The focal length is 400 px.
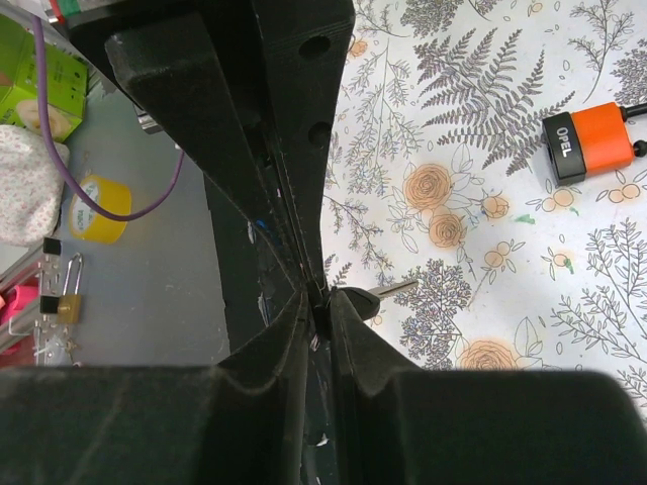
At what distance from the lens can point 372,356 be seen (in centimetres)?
8.5

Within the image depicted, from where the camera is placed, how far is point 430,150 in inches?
13.01

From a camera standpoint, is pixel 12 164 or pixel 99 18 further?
pixel 12 164

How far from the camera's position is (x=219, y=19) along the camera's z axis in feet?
0.295

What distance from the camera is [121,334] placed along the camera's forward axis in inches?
21.01

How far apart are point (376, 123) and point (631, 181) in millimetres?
201

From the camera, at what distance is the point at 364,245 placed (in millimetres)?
348

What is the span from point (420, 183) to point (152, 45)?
0.898 ft

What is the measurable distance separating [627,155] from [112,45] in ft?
0.908

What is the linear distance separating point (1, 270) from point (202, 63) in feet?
3.260

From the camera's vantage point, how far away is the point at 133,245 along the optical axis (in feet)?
1.841

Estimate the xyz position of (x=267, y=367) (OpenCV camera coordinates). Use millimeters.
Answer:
(-11, 24, 78)

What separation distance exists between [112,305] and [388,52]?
487 millimetres

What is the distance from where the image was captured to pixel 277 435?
63 mm

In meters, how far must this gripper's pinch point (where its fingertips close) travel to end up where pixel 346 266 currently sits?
0.205

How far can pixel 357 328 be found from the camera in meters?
0.103

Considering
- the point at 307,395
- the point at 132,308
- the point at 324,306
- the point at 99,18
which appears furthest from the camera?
the point at 132,308

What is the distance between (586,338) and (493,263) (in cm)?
7.4

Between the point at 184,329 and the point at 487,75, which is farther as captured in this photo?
the point at 184,329

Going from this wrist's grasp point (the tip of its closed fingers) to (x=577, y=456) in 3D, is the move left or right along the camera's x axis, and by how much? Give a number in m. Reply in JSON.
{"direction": "right", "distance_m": 0.021}

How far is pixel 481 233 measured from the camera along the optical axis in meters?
0.293

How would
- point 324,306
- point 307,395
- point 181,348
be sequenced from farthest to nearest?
point 181,348 → point 307,395 → point 324,306

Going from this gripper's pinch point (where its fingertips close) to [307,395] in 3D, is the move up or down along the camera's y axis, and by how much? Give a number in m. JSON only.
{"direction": "down", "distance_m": 0.112}

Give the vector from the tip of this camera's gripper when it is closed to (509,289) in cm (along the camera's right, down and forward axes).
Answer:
(13.0, 1.0, 12.6)

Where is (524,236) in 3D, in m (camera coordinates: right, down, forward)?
(0.140, -0.007, 0.277)

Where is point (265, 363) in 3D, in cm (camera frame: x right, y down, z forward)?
(-1.2, 2.4, 8.1)

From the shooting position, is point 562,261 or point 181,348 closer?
point 562,261
